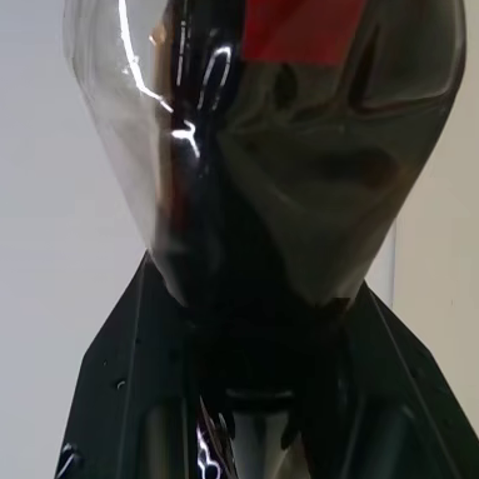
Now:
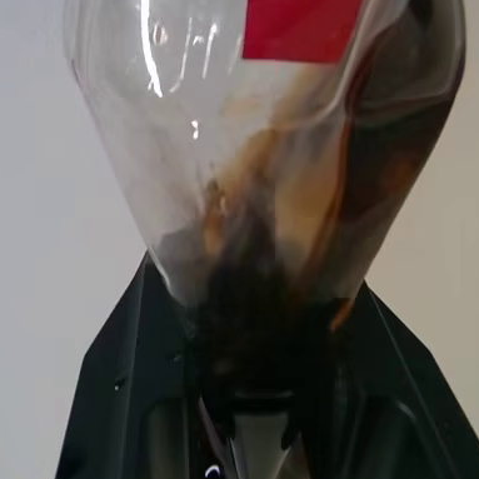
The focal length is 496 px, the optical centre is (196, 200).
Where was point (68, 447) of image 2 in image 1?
on the gripper
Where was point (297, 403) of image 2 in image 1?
on the gripper
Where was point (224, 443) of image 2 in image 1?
on the gripper
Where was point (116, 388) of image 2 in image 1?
on the gripper
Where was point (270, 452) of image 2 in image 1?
on the gripper
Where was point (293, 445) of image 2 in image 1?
on the gripper
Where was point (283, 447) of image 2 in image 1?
on the gripper
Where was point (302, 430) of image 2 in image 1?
on the gripper
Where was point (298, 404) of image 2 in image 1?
on the gripper
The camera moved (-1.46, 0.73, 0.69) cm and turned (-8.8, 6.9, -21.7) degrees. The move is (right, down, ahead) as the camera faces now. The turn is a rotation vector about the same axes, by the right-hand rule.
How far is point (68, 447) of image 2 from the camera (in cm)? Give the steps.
In image 1: it moves with the camera, so can't triangulate
Depth by eye ≈ 5.8 cm
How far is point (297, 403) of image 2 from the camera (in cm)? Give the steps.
In image 1: it moves with the camera, so can't triangulate
Depth by eye ≈ 7.0 cm
